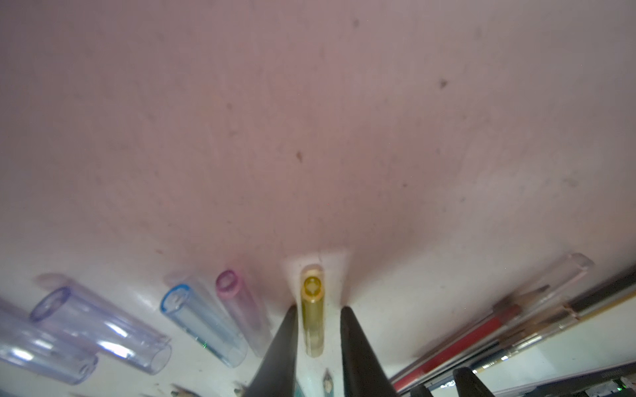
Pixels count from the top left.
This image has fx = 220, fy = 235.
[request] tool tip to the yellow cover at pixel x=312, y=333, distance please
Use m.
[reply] 0.006 m.
